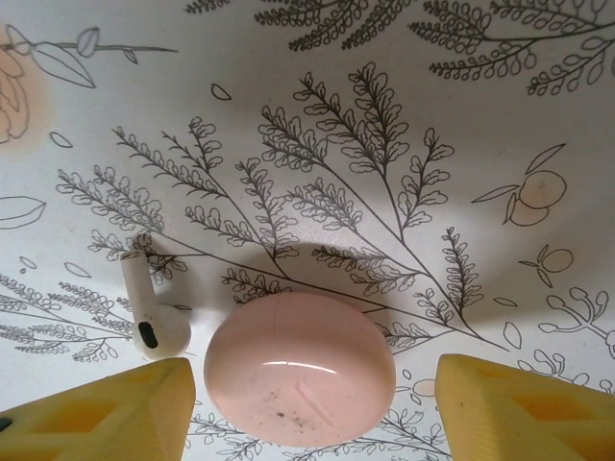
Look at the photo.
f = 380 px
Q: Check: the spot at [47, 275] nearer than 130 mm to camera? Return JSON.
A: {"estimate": true}
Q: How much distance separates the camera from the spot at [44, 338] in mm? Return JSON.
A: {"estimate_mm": 116}
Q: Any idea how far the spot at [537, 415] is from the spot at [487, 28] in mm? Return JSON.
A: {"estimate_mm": 73}
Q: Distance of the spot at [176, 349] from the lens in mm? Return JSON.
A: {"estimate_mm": 98}
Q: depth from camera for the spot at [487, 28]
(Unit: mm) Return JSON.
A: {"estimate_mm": 63}
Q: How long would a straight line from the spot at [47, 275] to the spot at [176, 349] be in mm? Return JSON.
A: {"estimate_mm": 41}
